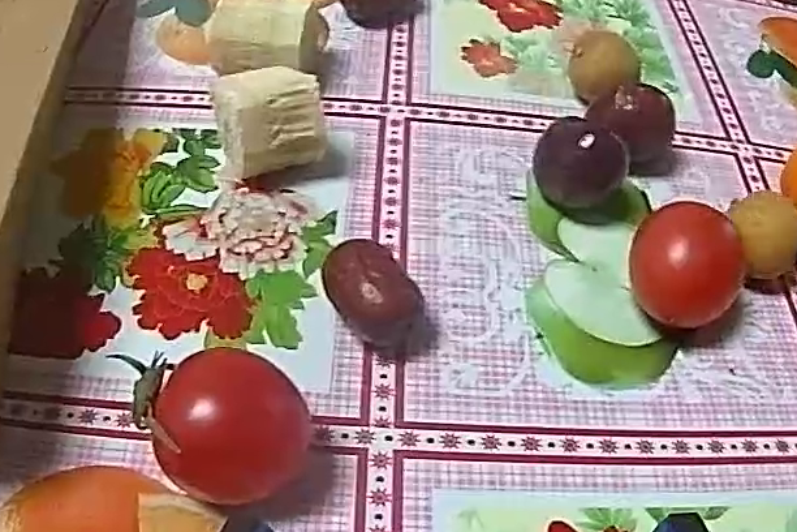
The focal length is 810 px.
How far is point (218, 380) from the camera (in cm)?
15.4
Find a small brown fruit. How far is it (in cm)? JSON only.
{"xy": [766, 232], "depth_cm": 22.2}
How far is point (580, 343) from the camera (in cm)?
21.0
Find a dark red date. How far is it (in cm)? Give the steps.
Position in the image: (370, 282)
Endpoints: (345, 323), (406, 272)
Size in pixels = sqrt((406 - 345)^2 + (323 - 272)^2) = 80 px
Physical size: about 1.9 cm
Distance = focal length * physical size / size in pixels = 810 * 1.9 / 80 = 19.2 cm
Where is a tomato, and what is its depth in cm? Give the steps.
Position in the image: (229, 423)
Endpoints: (194, 354), (265, 501)
Size in pixels = sqrt((265 - 194)^2 + (501 - 354)^2) = 163 px
Physical size: about 3.3 cm
Distance = focal length * physical size / size in pixels = 810 * 3.3 / 163 = 16.4 cm
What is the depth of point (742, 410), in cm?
20.2
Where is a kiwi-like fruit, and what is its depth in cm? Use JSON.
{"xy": [603, 63], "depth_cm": 26.1}
